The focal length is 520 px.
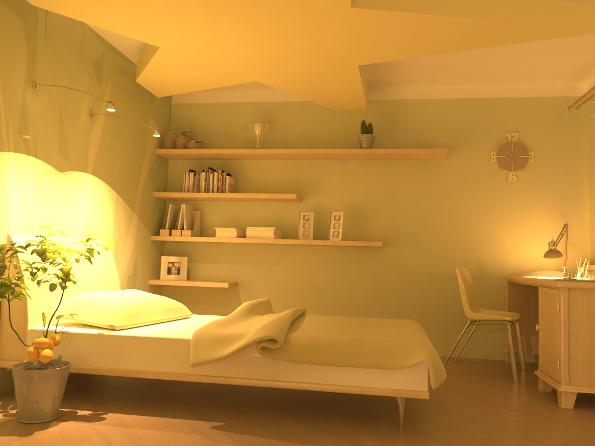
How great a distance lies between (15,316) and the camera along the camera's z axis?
9.15ft

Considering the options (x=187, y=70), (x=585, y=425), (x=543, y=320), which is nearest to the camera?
(x=585, y=425)

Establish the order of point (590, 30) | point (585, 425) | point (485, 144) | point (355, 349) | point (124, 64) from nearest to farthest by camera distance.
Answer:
point (355, 349) < point (585, 425) < point (590, 30) < point (124, 64) < point (485, 144)

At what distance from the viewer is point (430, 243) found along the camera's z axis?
4.58 m

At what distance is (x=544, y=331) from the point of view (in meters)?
3.31

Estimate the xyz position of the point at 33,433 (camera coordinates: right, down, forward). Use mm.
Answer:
(-1161, 926, 2266)

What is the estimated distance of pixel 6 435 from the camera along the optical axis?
2.23 m

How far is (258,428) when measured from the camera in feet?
7.99

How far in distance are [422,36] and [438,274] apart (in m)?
2.22

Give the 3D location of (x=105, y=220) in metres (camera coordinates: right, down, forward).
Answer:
(-1.46, -0.02, 3.92)

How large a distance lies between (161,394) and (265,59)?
7.36ft

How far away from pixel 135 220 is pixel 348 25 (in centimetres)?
247

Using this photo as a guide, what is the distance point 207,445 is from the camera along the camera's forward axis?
7.20 feet

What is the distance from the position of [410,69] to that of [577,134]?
1582mm

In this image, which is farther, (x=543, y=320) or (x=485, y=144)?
(x=485, y=144)

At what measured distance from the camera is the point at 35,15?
3086 millimetres

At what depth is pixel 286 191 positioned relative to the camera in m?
4.83

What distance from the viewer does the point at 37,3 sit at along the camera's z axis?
111 inches

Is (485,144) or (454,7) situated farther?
(485,144)

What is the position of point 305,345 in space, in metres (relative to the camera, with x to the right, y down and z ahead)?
(0.04, 0.59, 2.48)

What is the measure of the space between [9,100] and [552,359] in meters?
3.52

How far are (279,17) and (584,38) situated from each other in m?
2.20

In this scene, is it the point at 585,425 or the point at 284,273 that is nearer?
the point at 585,425
